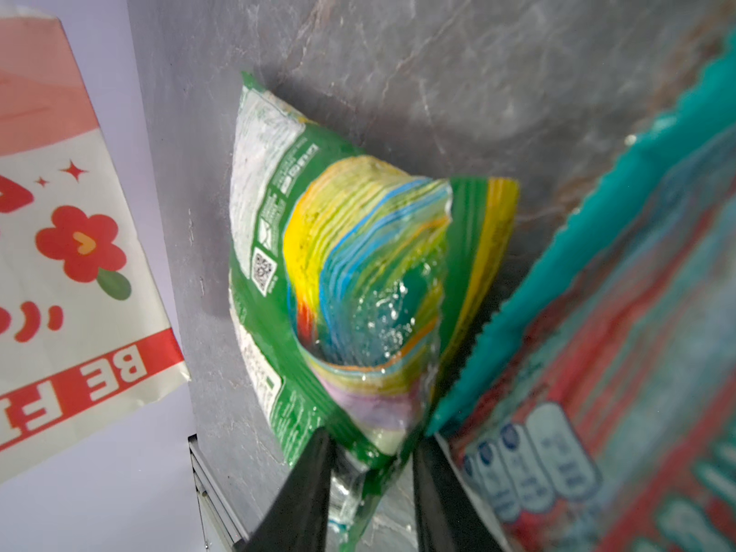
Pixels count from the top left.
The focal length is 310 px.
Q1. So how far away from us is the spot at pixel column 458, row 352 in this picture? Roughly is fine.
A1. Maybe 8 centimeters.

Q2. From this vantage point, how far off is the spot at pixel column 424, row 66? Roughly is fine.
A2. I'd say 8 centimeters.

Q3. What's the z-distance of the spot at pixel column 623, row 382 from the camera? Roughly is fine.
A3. Close to 6 centimeters.

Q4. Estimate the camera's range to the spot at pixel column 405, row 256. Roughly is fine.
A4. Maybe 7 centimeters.

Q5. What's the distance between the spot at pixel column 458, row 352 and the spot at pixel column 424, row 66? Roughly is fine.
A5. The distance is about 7 centimeters.

